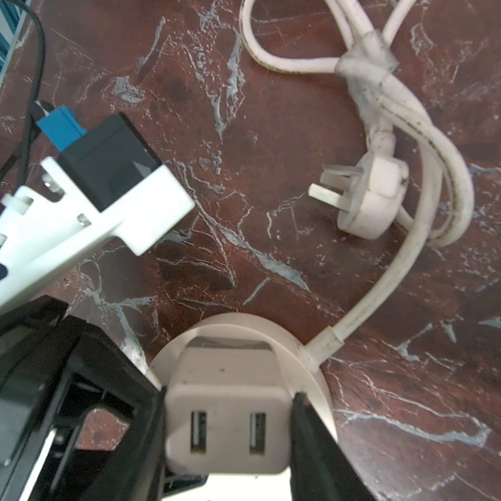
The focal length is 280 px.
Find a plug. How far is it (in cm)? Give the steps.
Pixel: (372, 183)
Opposite edges: (321, 175), (400, 206)
Size in pixels = √((400 − 321)² + (206 − 175)²) = 85 px
Real size ≈ 3.8 cm
Depth = focal length × real size ÷ size in pixels = 280 × 3.8 ÷ 85 = 12.5 cm
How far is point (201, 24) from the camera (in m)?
0.198
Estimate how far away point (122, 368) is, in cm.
11.7
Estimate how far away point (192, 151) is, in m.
0.190
